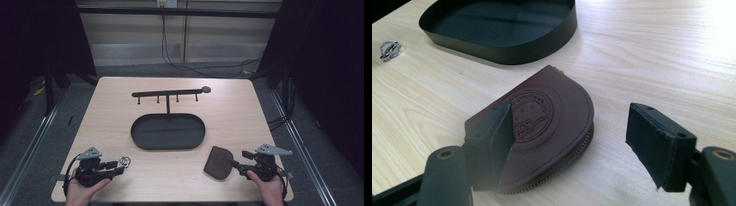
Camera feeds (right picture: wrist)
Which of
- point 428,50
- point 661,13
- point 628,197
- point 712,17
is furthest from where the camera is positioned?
point 428,50

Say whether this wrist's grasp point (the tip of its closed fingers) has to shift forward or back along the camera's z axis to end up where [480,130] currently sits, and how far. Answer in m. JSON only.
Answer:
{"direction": "back", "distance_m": 0.040}

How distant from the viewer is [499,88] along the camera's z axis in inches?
8.80

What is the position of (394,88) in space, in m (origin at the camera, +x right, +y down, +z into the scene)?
(-0.234, -0.020, 0.271)

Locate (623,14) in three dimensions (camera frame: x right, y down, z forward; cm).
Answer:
(9.8, -12.4, 25.9)

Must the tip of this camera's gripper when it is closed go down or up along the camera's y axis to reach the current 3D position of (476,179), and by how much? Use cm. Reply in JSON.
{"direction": "down", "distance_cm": 2.3}

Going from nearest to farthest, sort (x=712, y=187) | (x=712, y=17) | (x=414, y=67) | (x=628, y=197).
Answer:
1. (x=712, y=187)
2. (x=628, y=197)
3. (x=712, y=17)
4. (x=414, y=67)

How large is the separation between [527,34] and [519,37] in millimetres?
13

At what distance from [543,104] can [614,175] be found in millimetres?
78

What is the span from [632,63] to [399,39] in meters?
0.431

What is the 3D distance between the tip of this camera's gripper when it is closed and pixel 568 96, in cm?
4.4

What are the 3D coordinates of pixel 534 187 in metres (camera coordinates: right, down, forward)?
(-0.015, 0.068, 0.149)

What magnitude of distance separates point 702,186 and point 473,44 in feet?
0.854

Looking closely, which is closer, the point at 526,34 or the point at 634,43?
the point at 634,43

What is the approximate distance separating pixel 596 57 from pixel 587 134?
0.362ft

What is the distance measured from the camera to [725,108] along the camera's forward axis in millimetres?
155

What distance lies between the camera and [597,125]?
17.0 cm

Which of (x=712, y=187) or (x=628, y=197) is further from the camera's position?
(x=628, y=197)

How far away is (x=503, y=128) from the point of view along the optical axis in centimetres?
8.4

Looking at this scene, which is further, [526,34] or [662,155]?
[526,34]

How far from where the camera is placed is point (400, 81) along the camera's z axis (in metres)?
0.278

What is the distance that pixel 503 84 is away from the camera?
0.742 ft

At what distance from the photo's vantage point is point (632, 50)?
215 mm

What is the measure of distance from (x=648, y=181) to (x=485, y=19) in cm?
34.7

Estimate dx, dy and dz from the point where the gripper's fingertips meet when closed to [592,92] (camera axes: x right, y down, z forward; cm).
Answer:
(3.1, -1.7, 8.1)

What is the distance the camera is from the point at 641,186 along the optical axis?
134mm

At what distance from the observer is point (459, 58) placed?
0.919 feet
